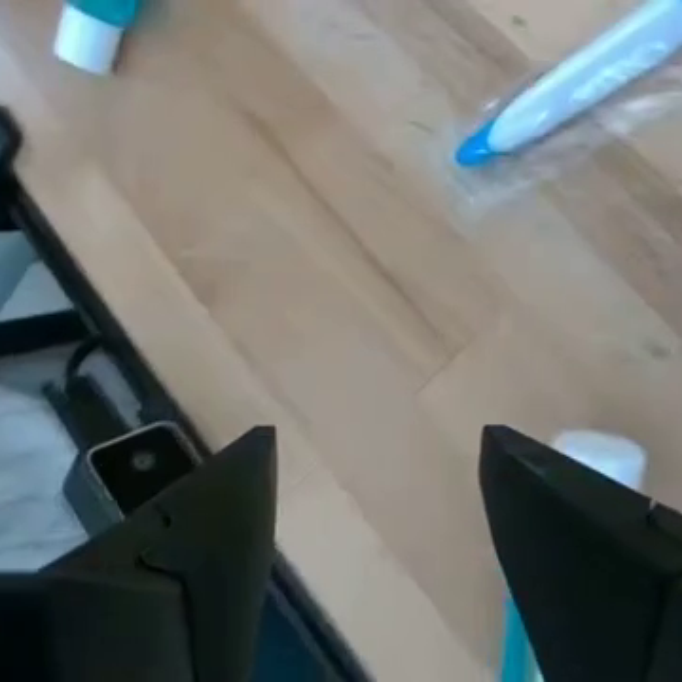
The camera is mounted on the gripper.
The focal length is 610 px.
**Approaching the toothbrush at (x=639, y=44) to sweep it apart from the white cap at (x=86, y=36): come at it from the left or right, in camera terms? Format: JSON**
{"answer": "left"}

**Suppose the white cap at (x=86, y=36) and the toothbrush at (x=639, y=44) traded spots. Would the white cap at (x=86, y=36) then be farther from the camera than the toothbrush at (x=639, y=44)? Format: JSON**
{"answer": "no"}

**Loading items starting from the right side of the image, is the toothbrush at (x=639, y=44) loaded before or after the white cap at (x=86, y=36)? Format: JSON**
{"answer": "before"}

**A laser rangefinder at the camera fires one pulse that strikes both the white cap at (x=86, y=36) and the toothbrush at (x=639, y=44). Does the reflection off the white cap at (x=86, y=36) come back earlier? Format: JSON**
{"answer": "no"}

